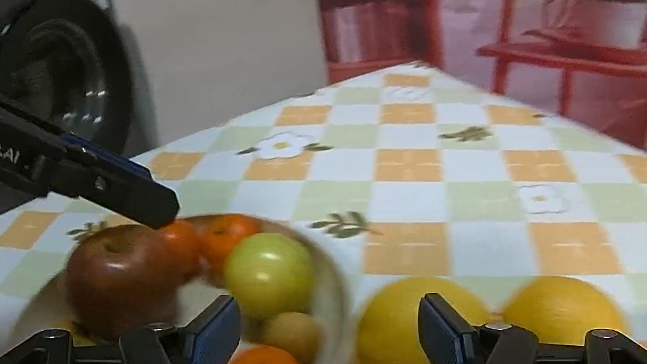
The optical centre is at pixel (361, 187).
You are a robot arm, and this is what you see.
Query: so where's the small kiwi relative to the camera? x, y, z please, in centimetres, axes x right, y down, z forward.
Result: (-1.6, 6.6, 21.6)
